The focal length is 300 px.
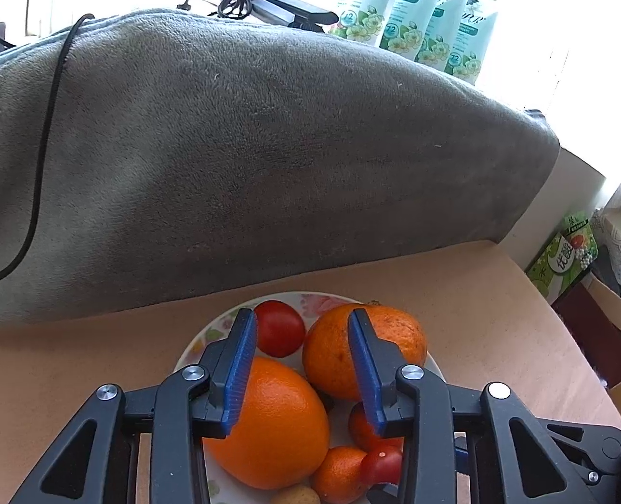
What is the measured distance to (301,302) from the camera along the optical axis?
0.21 metres

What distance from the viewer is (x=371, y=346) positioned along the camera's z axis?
3.70 inches

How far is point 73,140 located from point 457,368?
31.0 cm

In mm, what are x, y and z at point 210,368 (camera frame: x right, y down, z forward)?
(-30, 36, 82)

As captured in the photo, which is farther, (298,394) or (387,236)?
(387,236)

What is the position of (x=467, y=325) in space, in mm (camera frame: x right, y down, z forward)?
(155, 74, 257)

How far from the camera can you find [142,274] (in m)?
0.15

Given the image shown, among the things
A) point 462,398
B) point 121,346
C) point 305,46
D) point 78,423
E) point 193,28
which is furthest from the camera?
point 121,346

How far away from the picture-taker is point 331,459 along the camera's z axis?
0.426 feet

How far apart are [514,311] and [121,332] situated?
391mm

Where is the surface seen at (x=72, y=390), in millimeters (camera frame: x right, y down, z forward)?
(-160, 97, 136)

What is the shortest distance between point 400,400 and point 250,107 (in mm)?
127

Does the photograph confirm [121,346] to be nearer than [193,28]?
No

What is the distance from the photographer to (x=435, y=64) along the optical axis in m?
0.34

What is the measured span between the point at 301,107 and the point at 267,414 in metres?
0.14

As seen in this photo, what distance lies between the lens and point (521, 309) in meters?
0.29

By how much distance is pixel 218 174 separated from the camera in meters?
0.13

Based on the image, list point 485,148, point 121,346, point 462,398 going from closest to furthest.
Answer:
point 462,398
point 121,346
point 485,148

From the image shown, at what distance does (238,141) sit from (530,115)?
1.178 ft

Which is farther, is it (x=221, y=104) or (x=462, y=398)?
(x=221, y=104)

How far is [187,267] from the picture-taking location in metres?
0.17

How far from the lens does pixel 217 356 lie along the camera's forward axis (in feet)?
0.29

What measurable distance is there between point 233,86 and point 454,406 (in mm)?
144
